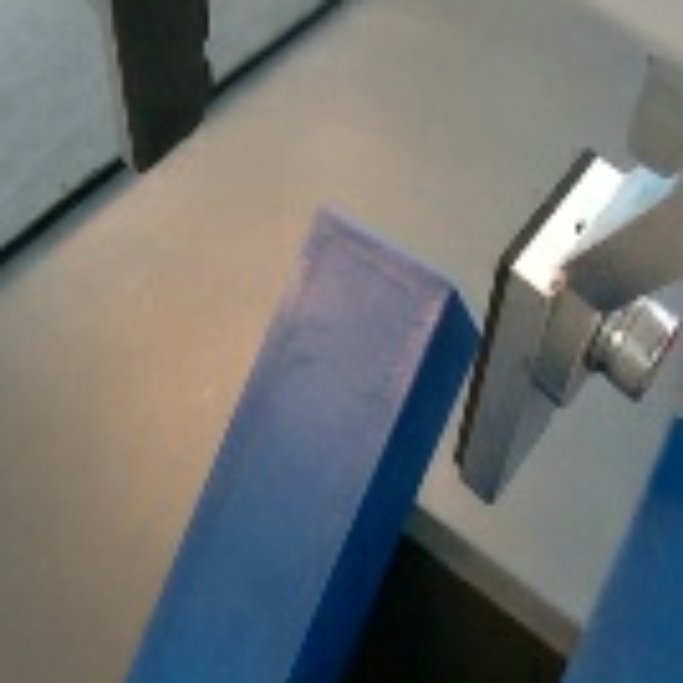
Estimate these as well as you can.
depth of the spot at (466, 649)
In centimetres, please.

I'd say 17.3 centimetres.

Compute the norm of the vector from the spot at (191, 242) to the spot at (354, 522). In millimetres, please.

182 millimetres

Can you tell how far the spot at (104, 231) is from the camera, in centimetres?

30.8 centimetres.

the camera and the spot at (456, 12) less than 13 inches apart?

No

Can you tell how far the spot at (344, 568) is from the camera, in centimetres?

14.6 centimetres, roughly.

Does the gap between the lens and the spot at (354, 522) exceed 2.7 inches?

Yes

